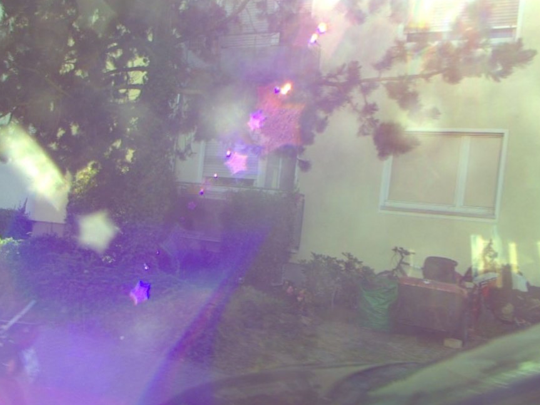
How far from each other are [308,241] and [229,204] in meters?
2.20

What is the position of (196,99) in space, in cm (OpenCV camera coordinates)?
(-108, -142, 895)

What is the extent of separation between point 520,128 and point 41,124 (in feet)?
28.4

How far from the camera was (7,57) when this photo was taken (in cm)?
635

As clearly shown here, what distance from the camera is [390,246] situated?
13055 mm

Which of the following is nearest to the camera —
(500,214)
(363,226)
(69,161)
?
(69,161)

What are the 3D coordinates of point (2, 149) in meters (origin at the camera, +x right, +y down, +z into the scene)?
(-4.47, -0.88, 9.81)

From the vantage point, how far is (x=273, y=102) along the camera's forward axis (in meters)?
7.93

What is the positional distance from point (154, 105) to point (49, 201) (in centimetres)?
924

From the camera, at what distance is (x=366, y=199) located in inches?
524

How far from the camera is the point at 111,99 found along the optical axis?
28.0ft

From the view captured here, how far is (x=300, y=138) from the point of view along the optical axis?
1148 centimetres

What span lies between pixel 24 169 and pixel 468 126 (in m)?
11.5

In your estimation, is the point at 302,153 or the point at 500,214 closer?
the point at 302,153

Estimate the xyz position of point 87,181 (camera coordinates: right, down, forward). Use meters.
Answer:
(-3.96, -0.44, 12.97)

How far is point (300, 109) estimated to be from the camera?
8.67 meters

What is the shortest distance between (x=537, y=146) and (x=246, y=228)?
546 centimetres

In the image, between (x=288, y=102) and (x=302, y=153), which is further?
(x=302, y=153)

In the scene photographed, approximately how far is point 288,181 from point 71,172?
672 cm

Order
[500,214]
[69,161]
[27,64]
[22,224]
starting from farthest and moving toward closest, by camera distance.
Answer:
[22,224]
[500,214]
[69,161]
[27,64]

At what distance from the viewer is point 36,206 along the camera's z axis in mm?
16734

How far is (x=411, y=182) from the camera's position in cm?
1322

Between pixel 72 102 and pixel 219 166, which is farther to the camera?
pixel 219 166
